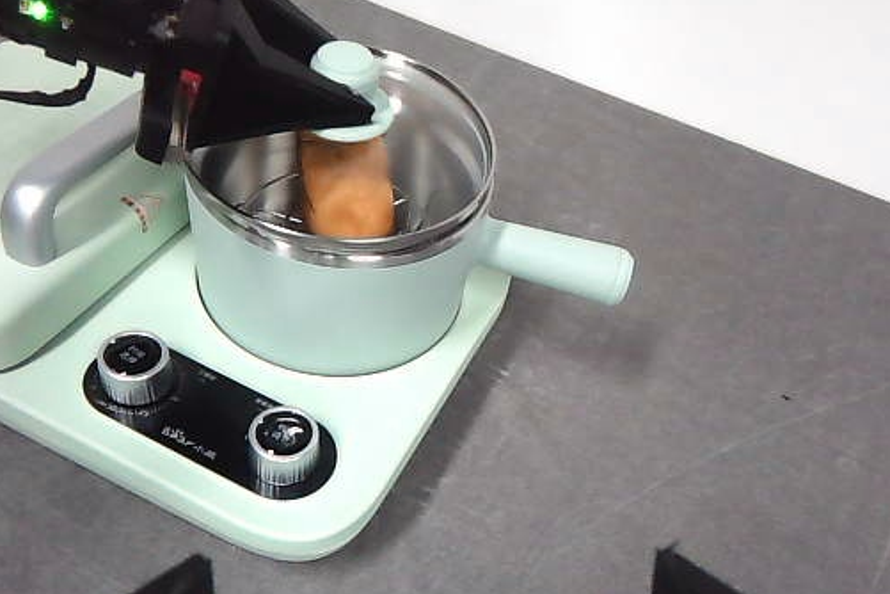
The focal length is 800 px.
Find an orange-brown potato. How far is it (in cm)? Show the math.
Pixel: (347, 176)
Endpoints: (305, 188), (390, 182)
Apparent size = sqrt((390 - 305)^2 + (188 - 182)^2) = 85 px
True size ≈ 4.4 cm
Depth = focal length * true size / apparent size = 800 * 4.4 / 85 = 41.4 cm
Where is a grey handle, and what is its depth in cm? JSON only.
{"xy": [38, 185], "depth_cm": 37.9}
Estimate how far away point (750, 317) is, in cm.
59.1
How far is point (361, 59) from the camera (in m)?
0.38
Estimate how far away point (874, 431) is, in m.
0.54
